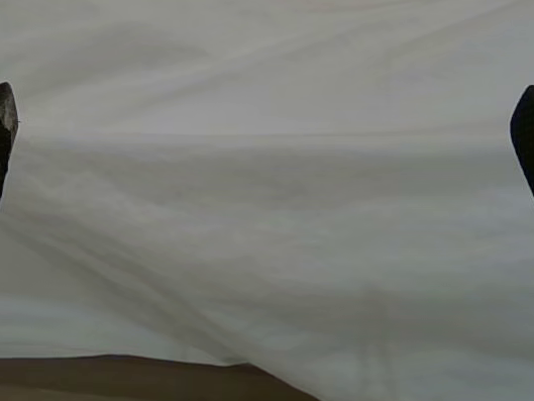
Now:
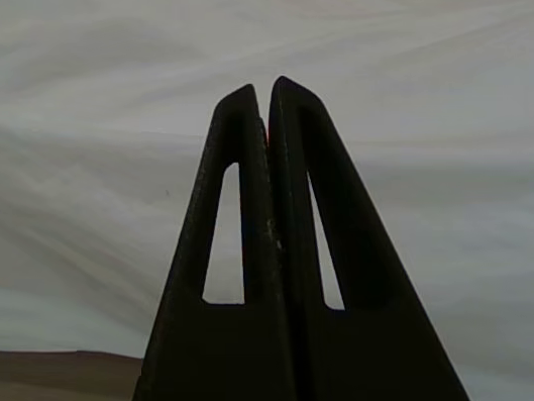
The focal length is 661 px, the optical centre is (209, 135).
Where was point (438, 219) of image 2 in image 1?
[451, 206]
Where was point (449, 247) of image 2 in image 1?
[463, 234]
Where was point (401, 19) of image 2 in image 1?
[405, 8]
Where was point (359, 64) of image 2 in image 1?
[365, 54]
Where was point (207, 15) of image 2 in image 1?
[210, 14]
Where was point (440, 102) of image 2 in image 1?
[448, 89]
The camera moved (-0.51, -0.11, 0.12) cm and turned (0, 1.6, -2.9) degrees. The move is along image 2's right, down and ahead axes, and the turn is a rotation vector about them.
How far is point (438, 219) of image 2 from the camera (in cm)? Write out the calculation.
In image 1: (451, 206)
Lens distortion: small
Corrected for the turn = (451, 206) rotated by (0, -1.6, 2.9) degrees = (426, 217)
Shift in x = 426 − 438 = -12 px
Pixels from centre = 426 − 209 = 217 px
Depth = (focal length × move right − pixels from centre × move ahead) / shift = (661 × (-0.51) − 217 × 0.12) / (-12) = (-337.11 − 26.04) / (-12) = -363.15 / (-12) = 30.3 cm
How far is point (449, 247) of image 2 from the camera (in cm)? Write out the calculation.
In image 1: (463, 234)
Lens distortion: small
Corrected for the turn = (463, 234) rotated by (0, -1.6, 2.9) degrees = (437, 245)
Shift in x = 437 − 449 = -12 px
Pixels from centre = 437 − 209 = 228 px
Depth = (focal length × move right − pixels from centre × move ahead) / shift = (661 × (-0.51) − 228 × 0.12) / (-12) = (-337.11 − 27.36) / (-12) = -364.47 / (-12) = 30.4 cm
